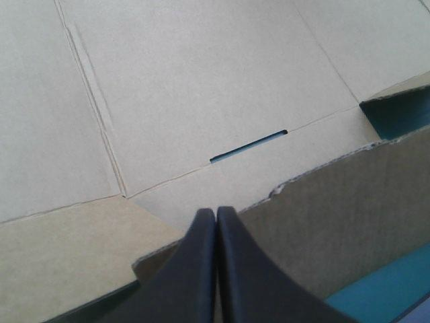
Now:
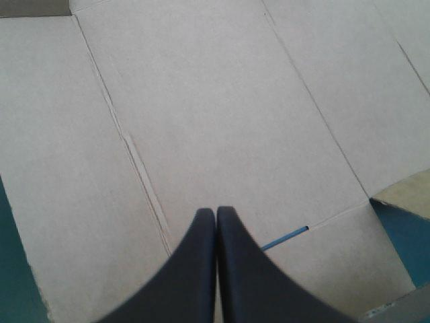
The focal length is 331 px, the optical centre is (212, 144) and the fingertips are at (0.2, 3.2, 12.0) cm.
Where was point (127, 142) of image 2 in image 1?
[71, 32]
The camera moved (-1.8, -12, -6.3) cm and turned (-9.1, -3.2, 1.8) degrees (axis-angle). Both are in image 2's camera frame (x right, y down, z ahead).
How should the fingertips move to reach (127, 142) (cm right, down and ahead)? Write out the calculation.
In image 1: (71, 32)
Lens distortion: small
Without the rotation = (71, 32) rotated by (9.1, 3.2, -1.8) degrees = (79, -22)
Shift in y = -22 - 142 = -164 px
Pixels from centre = -22 - 144 = -166 px
Depth = (focal length · move down - pixels from centre · move ahead) / shift = (331 · (-12) - (-166) · (-6.3)) / (-164) = (-3972 - 1045.8) / (-164) = -5017.8 / (-164) = 30.6 cm
Right of the camera = (x - centre x) · depth / focal length = (127 - 212) · 30.6 / 331 = -7.9 cm
Down from the camera = (y - centre y) · depth / focal length = (142 - 144) · 30.6 / 331 = -0.2 cm
Offset = (right, down, depth) - fingertips = (-7.9, -0.2, 30.6) - (0.2, 3.2, 12.0) = (-8.1, -3.4, 18.6) cm
Is that point where the fingertips would close? no
